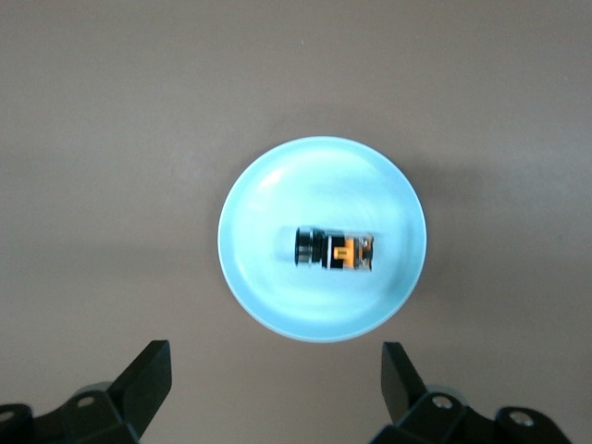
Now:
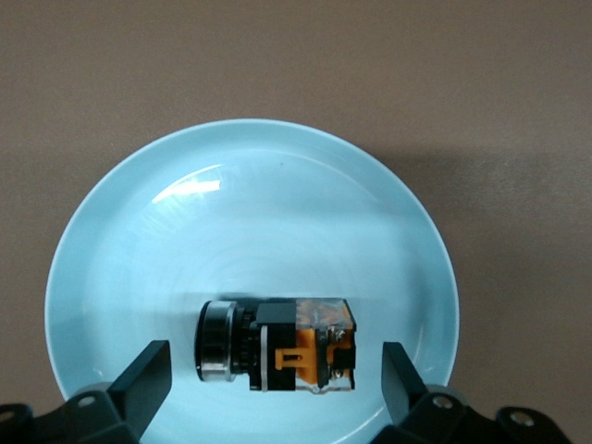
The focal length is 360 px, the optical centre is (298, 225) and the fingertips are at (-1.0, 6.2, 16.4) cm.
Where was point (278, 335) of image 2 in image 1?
[336, 241]
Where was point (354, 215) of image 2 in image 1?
[375, 188]
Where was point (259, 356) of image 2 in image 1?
[327, 251]
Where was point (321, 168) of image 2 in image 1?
[358, 163]
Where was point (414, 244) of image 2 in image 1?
[406, 207]
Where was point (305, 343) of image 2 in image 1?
[349, 245]
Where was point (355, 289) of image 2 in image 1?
[373, 227]
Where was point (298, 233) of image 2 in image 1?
[345, 196]
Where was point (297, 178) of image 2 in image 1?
[345, 167]
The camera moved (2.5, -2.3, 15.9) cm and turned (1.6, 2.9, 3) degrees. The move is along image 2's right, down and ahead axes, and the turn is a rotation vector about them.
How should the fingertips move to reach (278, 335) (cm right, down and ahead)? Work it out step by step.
Same point in image 1: (336, 241)
Lens distortion: small
Corrected for the turn = (336, 241) rotated by (-1.6, -2.9, -3) degrees = (319, 249)
Parallax in y = 249 − 335 = -86 px
Pixels from centre = 249 − 225 = 24 px
Depth = (focal length × move down − pixels from centre × move ahead) / parallax = (360 × (-2.3) − 24 × 15.9) / (-86) = (-828 − 381.6) / (-86) = -1209.6 / (-86) = 14.1 cm
Right of the camera = (x − centre x) × depth / focal length = (278 − 298) × 14.1 / 360 = -0.8 cm
Down from the camera = (y − centre y) × depth / focal length = (335 − 225) × 14.1 / 360 = 4.3 cm
Offset = (right, down, depth) − fingertips = (-0.8, 4.3, 14.1) − (-1.0, 6.2, 16.4) = (0.2, -1.9, -2.3) cm
Between the fingers? no
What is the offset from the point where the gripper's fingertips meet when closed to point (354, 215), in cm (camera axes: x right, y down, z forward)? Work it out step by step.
Same point in image 1: (375, 188)
Lens distortion: small
Corrected for the turn = (375, 188) rotated by (-1.6, -2.9, -3) degrees = (354, 195)
Parallax in y = 195 − 215 = -20 px
Pixels from centre = 195 − 225 = -30 px
Depth = (focal length × move down − pixels from centre × move ahead) / parallax = (360 × (-2.3) − (-30) × 15.9) / (-20) = (-828 − (-477)) / (-20) = -351 / (-20) = 17.6 cm
Right of the camera = (x − centre x) × depth / focal length = (354 − 298) × 17.6 / 360 = 2.7 cm
Down from the camera = (y − centre y) × depth / focal length = (215 − 225) × 17.6 / 360 = -0.5 cm
Offset = (right, down, depth) − fingertips = (2.7, -0.5, 17.6) − (-1.0, 6.2, 16.4) = (3.7, -6.7, 1.2) cm
Between the fingers? no
